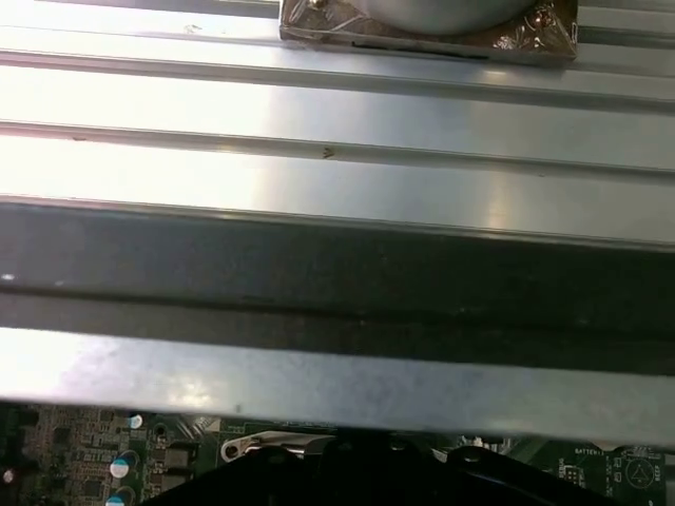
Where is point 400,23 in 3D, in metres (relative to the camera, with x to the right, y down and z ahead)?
(0.034, -0.122, 0.216)

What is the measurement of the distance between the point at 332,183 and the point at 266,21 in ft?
0.323

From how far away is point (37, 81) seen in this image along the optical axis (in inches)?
8.76

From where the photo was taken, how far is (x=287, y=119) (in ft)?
0.731

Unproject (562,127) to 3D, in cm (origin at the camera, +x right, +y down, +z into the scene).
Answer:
(12.2, -7.0, 22.3)

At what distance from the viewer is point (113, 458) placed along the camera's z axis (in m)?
0.180

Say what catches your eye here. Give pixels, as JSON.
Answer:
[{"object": "case wall", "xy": [338, 274]}]

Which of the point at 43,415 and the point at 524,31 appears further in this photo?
the point at 524,31

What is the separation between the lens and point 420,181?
0.222m

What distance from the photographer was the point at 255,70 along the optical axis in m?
0.226

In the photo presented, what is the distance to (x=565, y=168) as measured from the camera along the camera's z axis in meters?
0.222

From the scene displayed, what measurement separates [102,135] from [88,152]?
0.039 feet

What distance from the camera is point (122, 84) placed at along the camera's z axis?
223 millimetres

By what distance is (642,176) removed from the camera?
8.71 inches

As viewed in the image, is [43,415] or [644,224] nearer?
[43,415]

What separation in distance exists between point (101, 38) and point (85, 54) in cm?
1.2

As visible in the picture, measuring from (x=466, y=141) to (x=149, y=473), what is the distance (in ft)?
0.724
